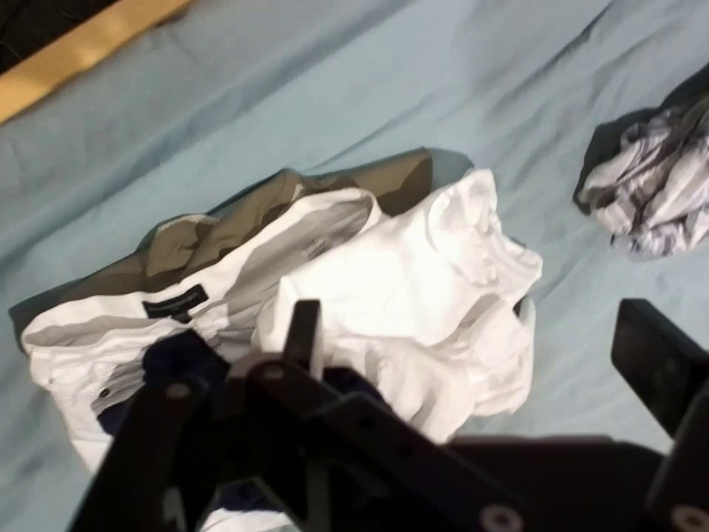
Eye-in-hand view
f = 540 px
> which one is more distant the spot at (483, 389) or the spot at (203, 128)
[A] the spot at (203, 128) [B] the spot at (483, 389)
[B] the spot at (483, 389)
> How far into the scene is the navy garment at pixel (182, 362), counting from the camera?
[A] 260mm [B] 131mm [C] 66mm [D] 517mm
[D] 517mm
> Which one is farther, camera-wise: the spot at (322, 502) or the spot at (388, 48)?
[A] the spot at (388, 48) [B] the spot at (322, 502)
[A] the spot at (388, 48)
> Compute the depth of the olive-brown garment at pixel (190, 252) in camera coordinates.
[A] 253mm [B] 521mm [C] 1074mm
[B] 521mm
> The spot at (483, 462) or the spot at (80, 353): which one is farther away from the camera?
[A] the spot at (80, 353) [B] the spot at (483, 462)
[A] the spot at (80, 353)
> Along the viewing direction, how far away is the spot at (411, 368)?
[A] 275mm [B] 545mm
[B] 545mm
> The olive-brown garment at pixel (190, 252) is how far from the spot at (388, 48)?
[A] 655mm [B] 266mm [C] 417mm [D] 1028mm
[B] 266mm
